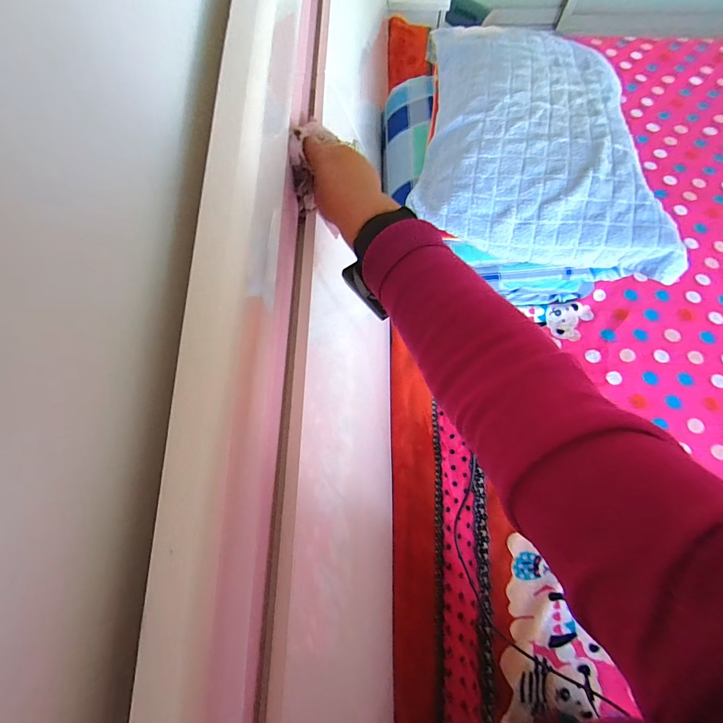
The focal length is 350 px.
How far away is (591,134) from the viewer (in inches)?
21.30

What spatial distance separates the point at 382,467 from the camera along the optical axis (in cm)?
64.7

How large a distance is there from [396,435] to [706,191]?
3.090 feet

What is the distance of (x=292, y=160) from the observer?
15.28 inches

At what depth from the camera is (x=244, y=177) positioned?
0.816ft

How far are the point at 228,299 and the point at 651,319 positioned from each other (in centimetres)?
90.3

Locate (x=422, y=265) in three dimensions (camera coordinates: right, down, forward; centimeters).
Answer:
(4.8, -7.6, 27.9)

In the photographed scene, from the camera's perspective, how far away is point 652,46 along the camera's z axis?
100.5 cm

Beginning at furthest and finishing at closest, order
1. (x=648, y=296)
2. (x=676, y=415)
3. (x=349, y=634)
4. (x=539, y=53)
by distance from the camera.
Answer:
(x=648, y=296) → (x=676, y=415) → (x=539, y=53) → (x=349, y=634)

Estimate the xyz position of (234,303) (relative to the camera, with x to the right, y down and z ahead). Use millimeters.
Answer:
(-84, -38, 232)

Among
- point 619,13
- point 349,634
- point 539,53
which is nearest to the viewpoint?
point 349,634

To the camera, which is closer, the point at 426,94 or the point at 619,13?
the point at 426,94

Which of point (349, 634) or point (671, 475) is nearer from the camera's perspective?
point (671, 475)

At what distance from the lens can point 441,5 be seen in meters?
1.12

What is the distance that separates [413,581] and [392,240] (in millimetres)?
565

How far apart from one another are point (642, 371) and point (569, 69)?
0.59m

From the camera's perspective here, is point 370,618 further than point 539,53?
No

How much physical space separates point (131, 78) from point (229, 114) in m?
0.06

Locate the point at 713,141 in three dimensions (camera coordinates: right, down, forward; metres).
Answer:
(0.877, -0.547, 0.875)

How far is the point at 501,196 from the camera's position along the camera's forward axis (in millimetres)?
530

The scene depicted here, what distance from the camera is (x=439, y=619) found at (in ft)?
1.90

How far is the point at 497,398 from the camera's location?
0.22 m

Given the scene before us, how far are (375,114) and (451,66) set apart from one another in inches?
8.38
